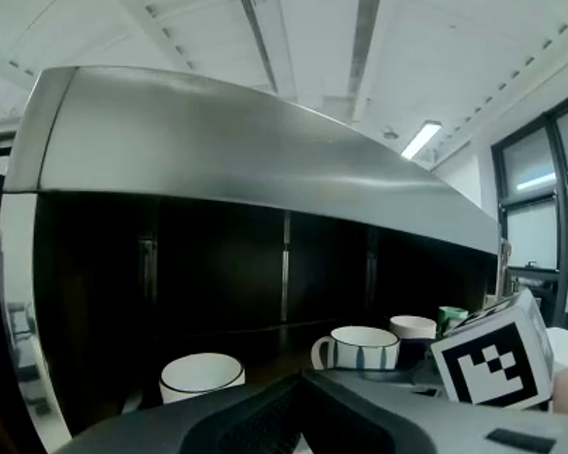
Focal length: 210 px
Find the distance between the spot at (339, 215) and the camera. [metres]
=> 0.15 metres.
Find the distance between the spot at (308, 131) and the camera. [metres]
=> 0.15 metres.
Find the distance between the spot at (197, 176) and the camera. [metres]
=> 0.11 metres.
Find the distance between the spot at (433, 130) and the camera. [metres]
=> 2.12 metres.
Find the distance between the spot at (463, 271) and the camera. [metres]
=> 0.46 metres.
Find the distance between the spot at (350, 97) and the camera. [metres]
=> 2.42 metres.
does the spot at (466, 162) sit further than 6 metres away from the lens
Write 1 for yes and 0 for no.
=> 0
